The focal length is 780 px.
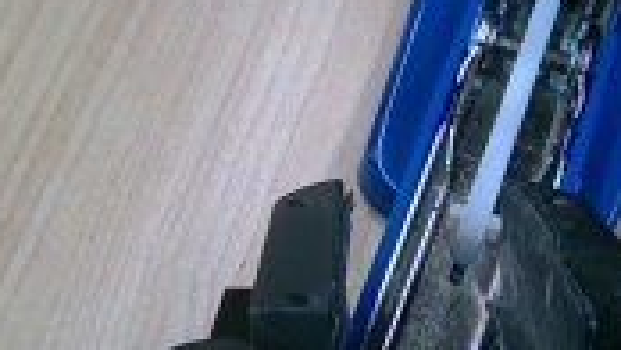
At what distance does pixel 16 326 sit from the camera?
0.487 feet

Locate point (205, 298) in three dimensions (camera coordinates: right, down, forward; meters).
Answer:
(-0.020, 0.024, 0.147)

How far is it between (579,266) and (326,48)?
0.100m

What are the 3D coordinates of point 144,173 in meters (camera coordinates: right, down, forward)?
(-0.033, 0.000, 0.160)

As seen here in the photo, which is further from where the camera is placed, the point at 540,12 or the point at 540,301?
the point at 540,12

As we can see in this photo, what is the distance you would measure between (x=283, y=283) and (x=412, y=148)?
69 mm

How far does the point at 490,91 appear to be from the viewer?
0.126m

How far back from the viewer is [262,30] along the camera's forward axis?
0.562 ft

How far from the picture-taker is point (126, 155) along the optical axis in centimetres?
16.2

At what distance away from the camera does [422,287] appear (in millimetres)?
98

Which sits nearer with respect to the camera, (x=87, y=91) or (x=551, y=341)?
(x=551, y=341)

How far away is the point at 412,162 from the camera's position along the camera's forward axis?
5.19 inches

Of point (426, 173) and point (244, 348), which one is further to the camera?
point (426, 173)

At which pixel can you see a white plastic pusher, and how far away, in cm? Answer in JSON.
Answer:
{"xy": [519, 76], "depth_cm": 12.6}

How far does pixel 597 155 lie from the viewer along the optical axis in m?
0.138

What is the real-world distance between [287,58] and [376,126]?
0.030 metres

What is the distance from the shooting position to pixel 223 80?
0.548 feet
